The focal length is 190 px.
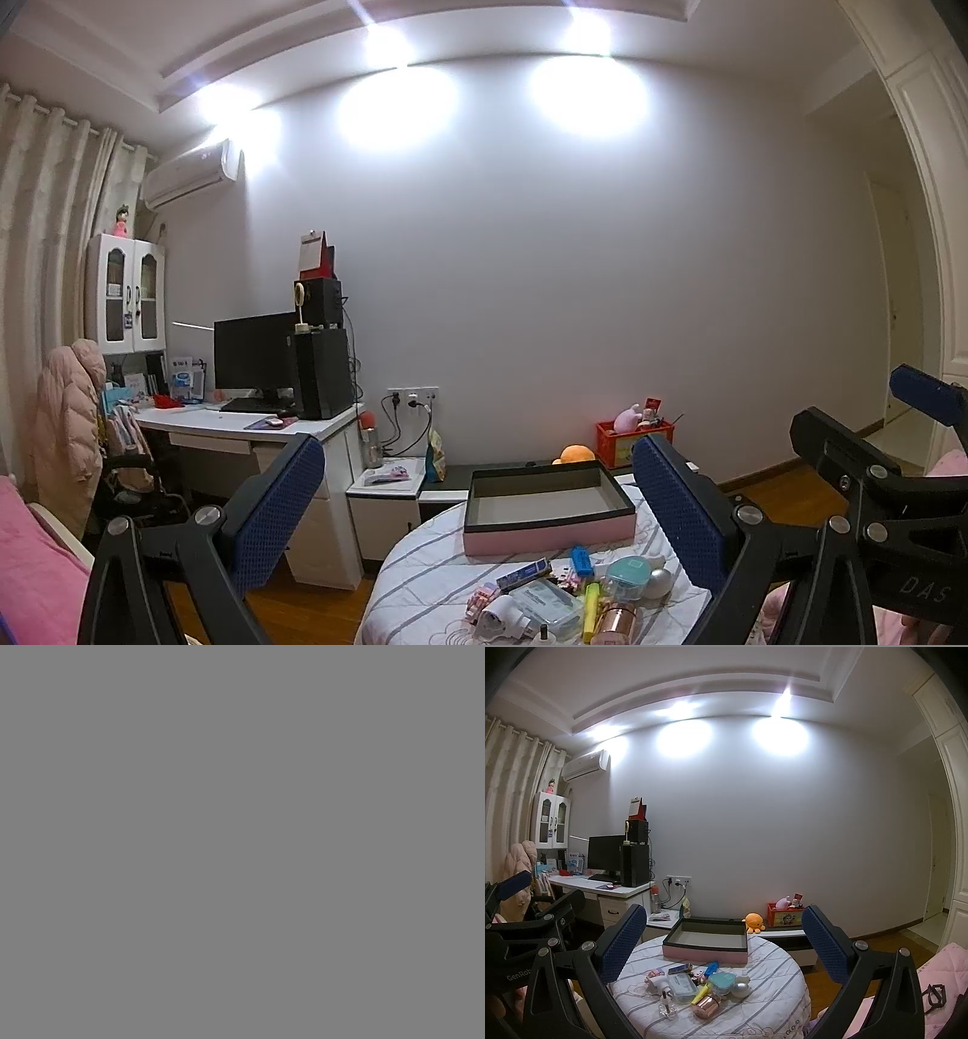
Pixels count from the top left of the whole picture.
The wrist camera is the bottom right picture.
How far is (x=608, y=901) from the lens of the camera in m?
1.221

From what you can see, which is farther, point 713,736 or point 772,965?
point 713,736

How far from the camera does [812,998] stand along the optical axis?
0.905m

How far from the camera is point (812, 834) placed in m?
1.608

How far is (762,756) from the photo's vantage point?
1.629 meters

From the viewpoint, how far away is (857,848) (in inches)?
61.48

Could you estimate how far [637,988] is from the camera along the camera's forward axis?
1.124ft

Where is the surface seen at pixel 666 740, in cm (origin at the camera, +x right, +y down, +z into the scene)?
(-62.1, -124.1, 171.5)

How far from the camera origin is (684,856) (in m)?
1.711

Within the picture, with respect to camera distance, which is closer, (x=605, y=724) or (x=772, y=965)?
(x=772, y=965)

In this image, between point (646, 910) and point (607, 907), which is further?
point (646, 910)

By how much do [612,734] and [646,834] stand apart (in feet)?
5.087

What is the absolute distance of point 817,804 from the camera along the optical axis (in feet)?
5.234

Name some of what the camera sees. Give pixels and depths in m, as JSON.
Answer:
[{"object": "teal-lidded round container", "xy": [723, 980], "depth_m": 0.348}, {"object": "dark stem", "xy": [664, 994], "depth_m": 0.285}]

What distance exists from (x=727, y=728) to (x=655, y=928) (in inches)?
80.13

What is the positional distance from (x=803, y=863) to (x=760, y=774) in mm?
930

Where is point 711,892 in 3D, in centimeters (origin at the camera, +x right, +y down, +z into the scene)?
(-10.8, 35.9, 169.6)

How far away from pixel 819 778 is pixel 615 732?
2473mm
